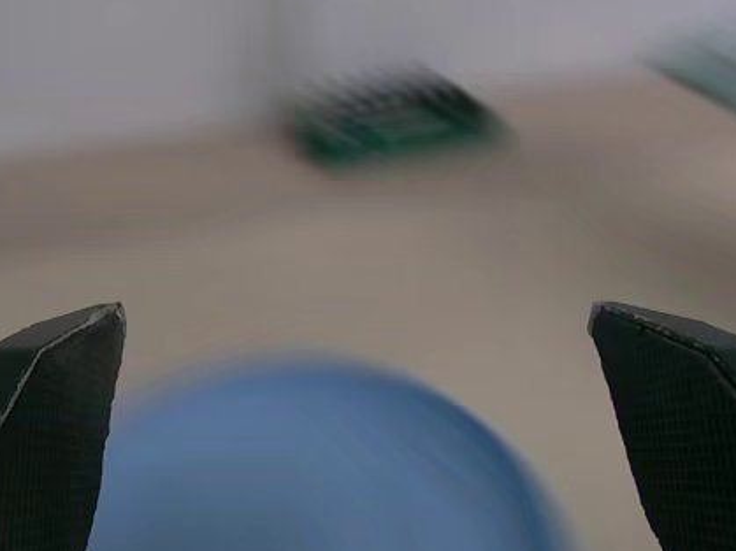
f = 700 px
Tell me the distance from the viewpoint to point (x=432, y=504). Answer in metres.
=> Close to 0.262 m.
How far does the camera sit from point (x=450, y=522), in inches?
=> About 10.0 in.
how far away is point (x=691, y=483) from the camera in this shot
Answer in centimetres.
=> That's 8.2 cm.
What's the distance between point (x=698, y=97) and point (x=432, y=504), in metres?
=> It's about 0.492 m.
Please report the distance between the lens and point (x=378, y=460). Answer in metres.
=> 0.281 m from the camera.
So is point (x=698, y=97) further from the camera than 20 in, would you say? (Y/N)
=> Y
